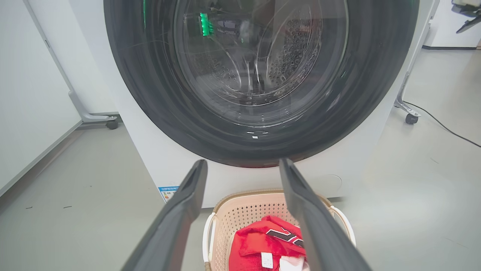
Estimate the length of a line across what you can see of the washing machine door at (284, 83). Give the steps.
Real size ≈ 44.9 cm
Edges: (125, 83), (391, 83)
Size in pixels = 391 − 125 = 266 px
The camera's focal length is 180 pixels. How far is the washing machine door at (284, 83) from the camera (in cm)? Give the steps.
Distance = focal length × real size / size in pixels = 180 × 44.9 / 266 = 30.4 cm
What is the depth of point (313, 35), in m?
0.336
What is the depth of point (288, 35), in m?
0.344
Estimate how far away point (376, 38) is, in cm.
28.0
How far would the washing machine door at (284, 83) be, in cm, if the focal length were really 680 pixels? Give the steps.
Distance = focal length × real size / size in pixels = 680 × 44.9 / 266 = 114.8 cm
